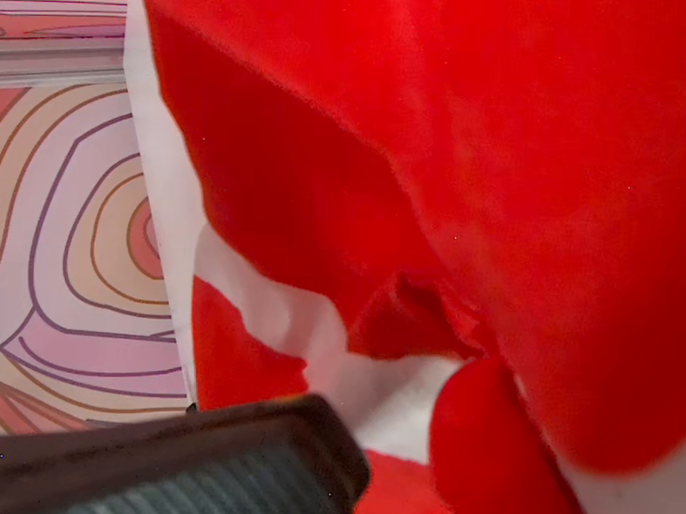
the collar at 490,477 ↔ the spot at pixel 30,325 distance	69.6 cm
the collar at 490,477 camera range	8.9 cm
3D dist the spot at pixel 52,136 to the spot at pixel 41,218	8.1 cm
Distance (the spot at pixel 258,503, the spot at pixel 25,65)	70.1 cm
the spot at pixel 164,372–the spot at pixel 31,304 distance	13.9 cm
